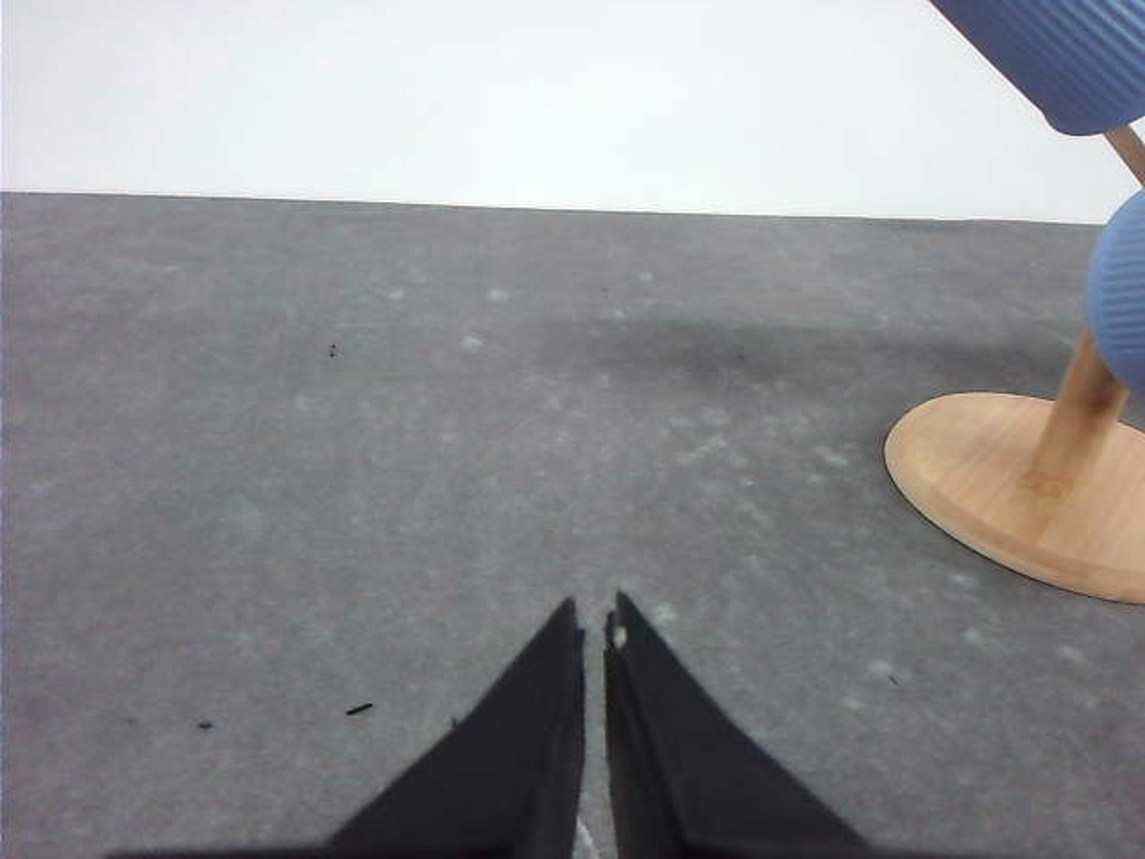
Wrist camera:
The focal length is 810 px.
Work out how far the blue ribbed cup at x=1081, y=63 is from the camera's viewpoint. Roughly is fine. Depth: 0.27 m.
